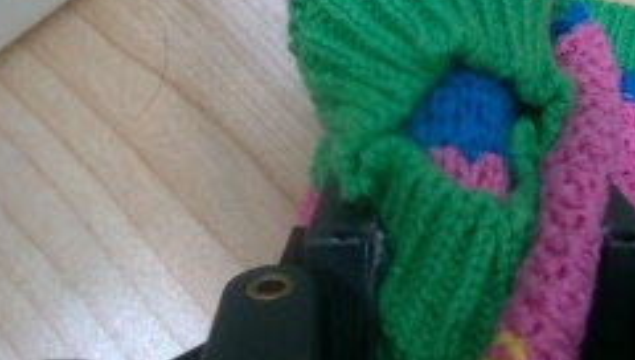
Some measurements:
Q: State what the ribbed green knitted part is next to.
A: The ribbed green knitted part is next to a long pink knitted piece.
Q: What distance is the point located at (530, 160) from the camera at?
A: About 7.9 centimetres.
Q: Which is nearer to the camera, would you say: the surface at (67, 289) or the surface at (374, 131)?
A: The surface at (374, 131).
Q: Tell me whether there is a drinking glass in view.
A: No, there is no drinking glass in view.
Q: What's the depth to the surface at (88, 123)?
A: About 11.8 centimetres.
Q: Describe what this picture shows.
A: A green, pink and blue knitted item is held at a black gripper above a light wooden surface.
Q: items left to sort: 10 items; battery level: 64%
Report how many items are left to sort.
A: 10 items
